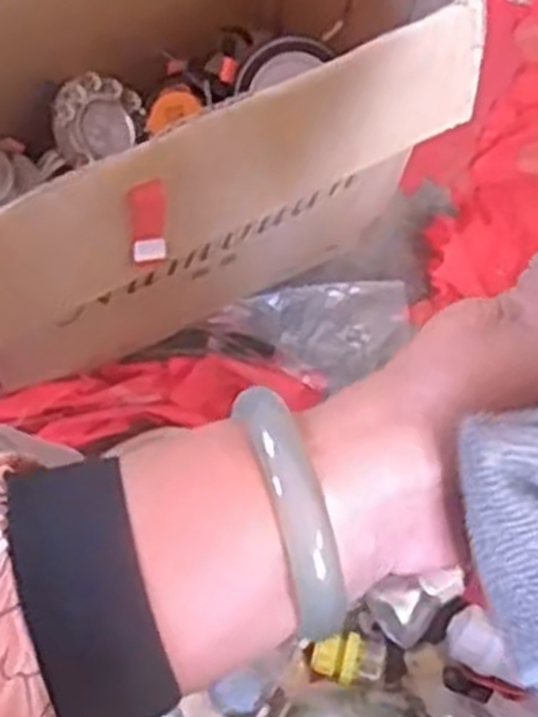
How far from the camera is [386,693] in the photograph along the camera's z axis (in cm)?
74.9

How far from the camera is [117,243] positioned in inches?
22.80

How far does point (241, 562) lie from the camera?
0.888 feet

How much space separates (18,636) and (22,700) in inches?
0.67

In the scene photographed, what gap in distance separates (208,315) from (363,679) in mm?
310

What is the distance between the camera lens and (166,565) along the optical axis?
26.6cm

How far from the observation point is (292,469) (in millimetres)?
278

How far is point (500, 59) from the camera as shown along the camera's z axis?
3.193 ft

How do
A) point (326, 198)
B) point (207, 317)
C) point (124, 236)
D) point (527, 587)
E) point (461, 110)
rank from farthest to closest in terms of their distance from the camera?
point (207, 317), point (326, 198), point (461, 110), point (124, 236), point (527, 587)

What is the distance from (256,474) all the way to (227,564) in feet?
0.083

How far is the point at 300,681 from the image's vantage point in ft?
2.417

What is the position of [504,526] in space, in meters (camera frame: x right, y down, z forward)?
(0.058, 0.042, 0.253)

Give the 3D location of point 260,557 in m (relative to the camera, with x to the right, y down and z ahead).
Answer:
(-0.003, 0.054, 0.272)

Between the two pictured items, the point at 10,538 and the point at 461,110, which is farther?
the point at 461,110

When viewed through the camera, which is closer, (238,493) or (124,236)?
(238,493)

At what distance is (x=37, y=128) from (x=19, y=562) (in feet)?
1.915

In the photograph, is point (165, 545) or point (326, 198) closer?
point (165, 545)

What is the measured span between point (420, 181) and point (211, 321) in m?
0.234

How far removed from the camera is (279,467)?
0.914 ft

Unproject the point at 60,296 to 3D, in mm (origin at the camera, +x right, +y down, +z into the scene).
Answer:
(-124, -37, 593)

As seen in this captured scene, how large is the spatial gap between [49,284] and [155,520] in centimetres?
33.8

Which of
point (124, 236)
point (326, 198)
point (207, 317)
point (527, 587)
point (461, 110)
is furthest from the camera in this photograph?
point (207, 317)

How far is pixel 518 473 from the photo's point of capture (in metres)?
0.246
